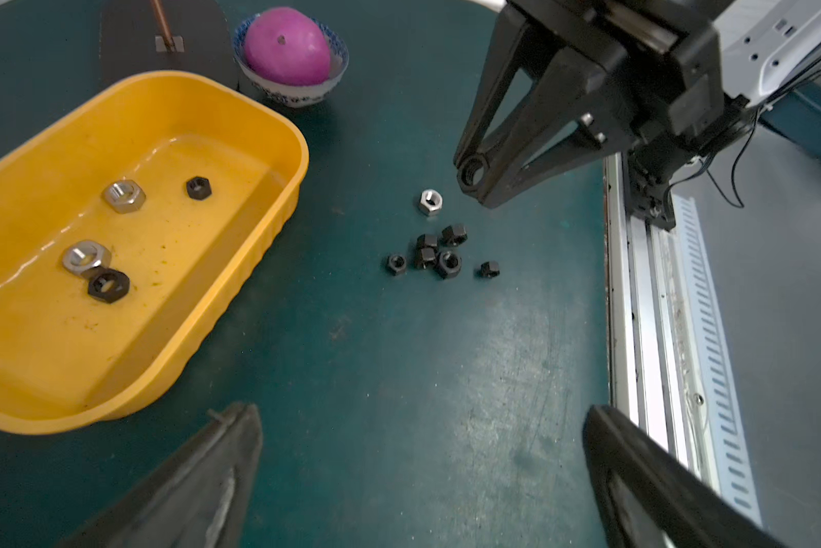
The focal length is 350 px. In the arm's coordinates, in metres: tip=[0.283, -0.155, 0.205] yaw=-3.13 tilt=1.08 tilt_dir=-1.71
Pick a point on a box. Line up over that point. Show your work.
Box: pixel (302, 153)
Going straight down, the gripper lands at: (351, 457)
Offset right in the image ≈ -0.069 m
Offset up in the image ≈ 0.199 m
Image right, in the arm's axes = (cos(yaw), sin(yaw)) = (cos(-3.13), sin(-3.13)) = (-1.000, -0.012)
Image up, in the arm's axes = (-sin(yaw), cos(yaw)) = (0.012, -1.000)
Move = offset right × image right + offset up × image up = -0.069 × (-1.000, -0.012) + 0.199 × (0.012, -1.000) = (0.071, -0.198) m
Goal = tip + move = (0.283, -0.155) + (0.071, -0.198) = (0.354, -0.353) m
Distance to move = √(0.071² + (-0.198)²) = 0.210 m
Lined up before moving (within 0.02 m)? 0.210 ≥ 0.02, so no
